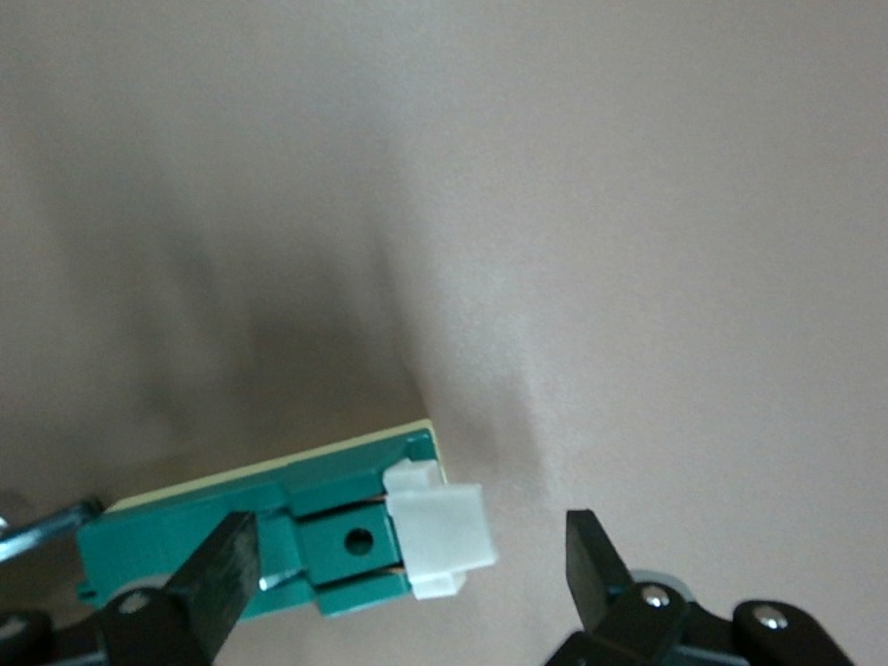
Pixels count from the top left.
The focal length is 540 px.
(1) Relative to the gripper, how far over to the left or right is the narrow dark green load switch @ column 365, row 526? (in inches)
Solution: Left by 0.5in
